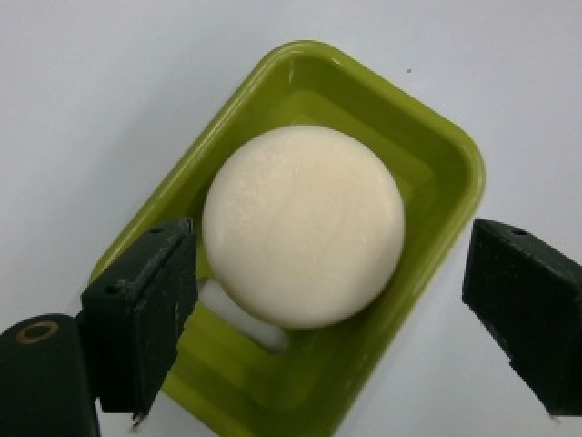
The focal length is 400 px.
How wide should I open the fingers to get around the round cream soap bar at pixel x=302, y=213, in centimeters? 6.3
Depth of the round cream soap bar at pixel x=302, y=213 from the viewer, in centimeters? 12.0
